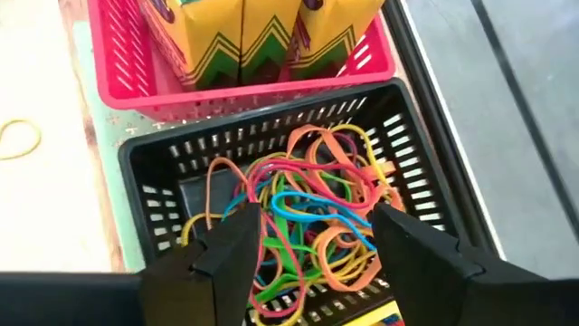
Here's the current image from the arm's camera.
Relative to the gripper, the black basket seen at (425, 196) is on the right.
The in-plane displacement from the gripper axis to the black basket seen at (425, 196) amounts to 0.07 meters right and 0.02 meters down.
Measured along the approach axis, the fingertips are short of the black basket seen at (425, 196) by 0.06 meters.
